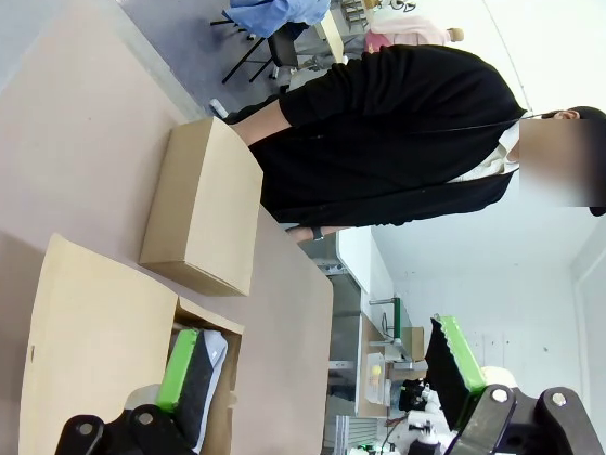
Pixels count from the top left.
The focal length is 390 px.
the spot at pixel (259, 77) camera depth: 300 cm
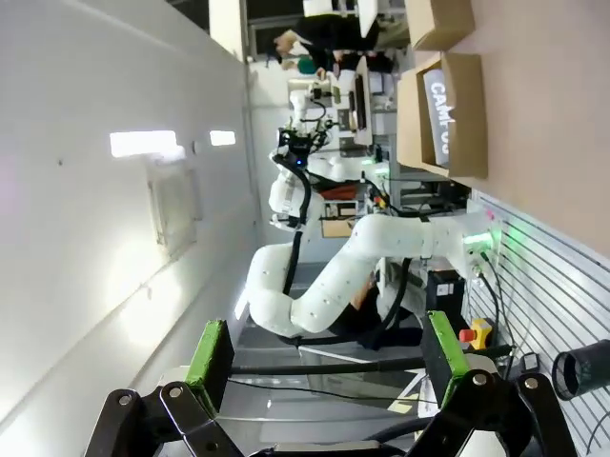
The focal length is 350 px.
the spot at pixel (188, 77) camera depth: 323 cm
